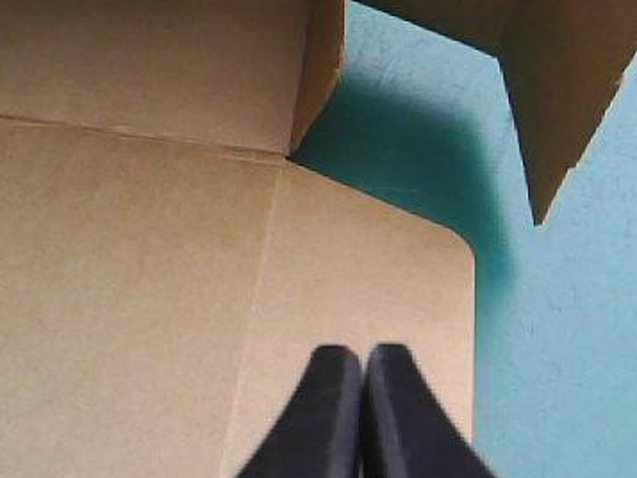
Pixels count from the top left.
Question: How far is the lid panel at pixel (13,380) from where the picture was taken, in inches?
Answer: 14.2 in

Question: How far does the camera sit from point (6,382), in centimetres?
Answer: 36.1 cm

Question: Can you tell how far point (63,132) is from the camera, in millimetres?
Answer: 423 mm

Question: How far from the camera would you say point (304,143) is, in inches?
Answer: 17.5 in

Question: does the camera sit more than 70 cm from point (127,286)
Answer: No

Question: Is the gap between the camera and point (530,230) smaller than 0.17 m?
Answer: No

